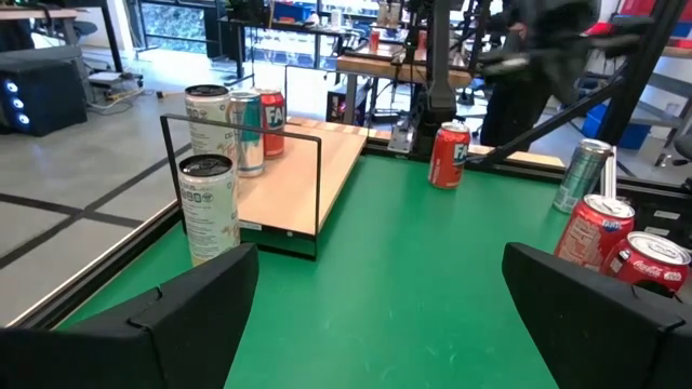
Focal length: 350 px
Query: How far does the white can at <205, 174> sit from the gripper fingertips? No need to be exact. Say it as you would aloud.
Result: two hundred ninety-five millimetres
